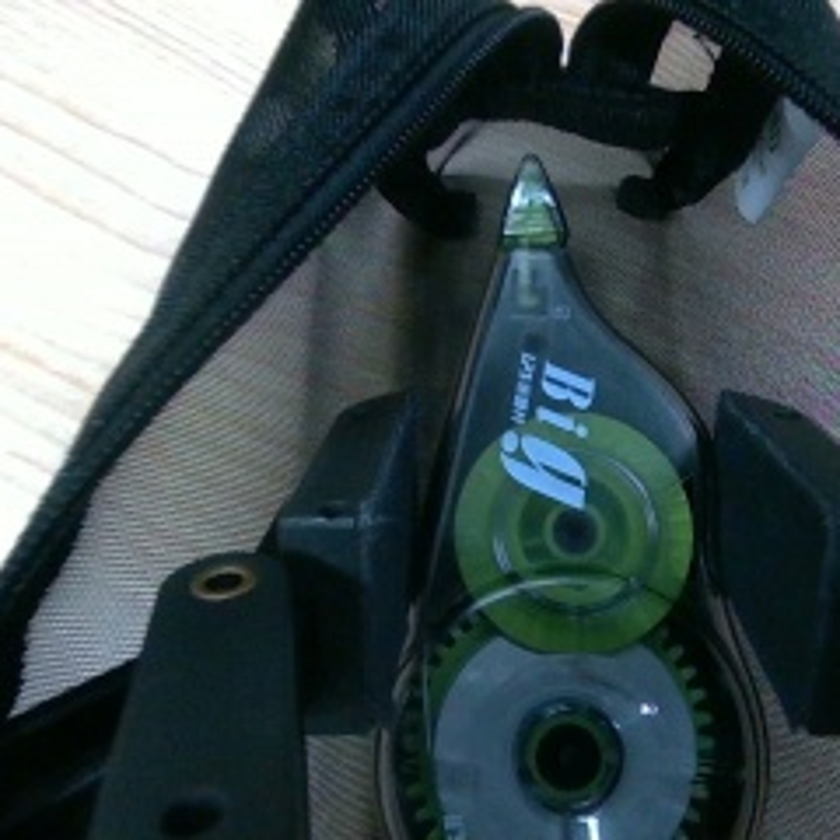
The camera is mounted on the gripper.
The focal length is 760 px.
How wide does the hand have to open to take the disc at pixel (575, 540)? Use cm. 3 centimetres.
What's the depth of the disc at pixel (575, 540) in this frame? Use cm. 9 centimetres.
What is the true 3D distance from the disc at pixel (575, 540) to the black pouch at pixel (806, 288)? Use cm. 9 centimetres.
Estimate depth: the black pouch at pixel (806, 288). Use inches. 6 inches.
